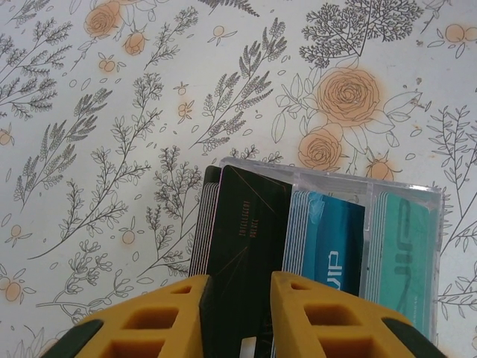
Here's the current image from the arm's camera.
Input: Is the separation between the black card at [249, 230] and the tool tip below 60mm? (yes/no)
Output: yes
